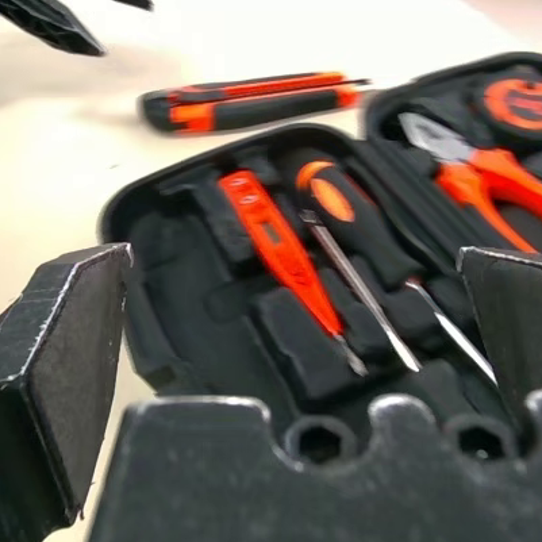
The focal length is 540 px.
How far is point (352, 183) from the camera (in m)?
0.270
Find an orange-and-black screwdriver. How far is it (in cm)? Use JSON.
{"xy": [220, 106], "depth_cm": 33.4}
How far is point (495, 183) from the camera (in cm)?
26.4
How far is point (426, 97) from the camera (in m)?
0.312
